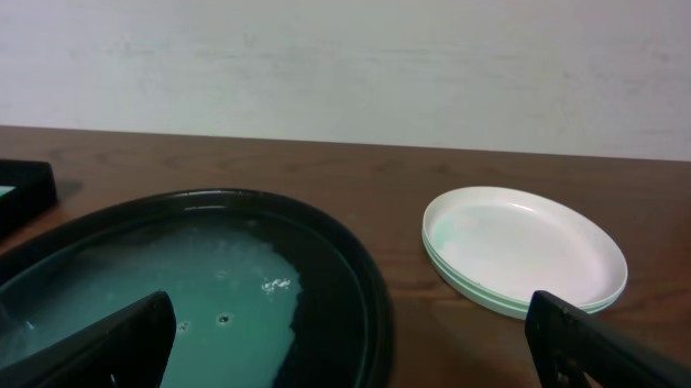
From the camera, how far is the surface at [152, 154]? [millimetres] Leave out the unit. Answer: 565
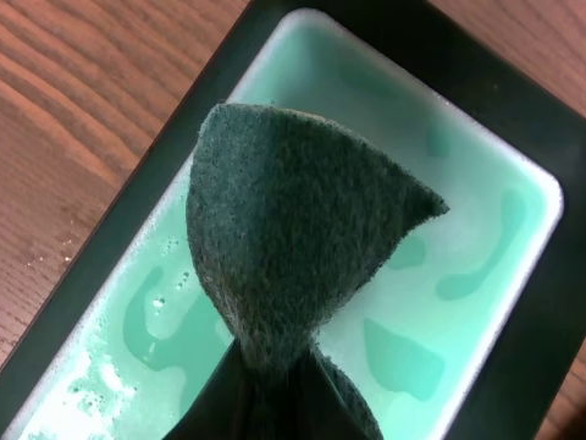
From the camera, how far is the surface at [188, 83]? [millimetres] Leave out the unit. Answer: 181
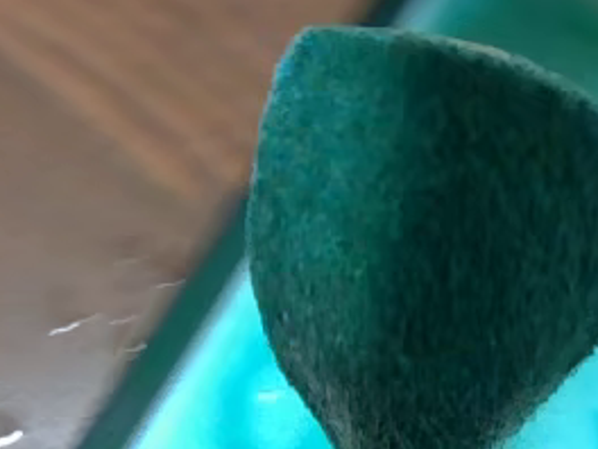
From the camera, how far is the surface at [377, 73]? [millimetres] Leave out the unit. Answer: 92
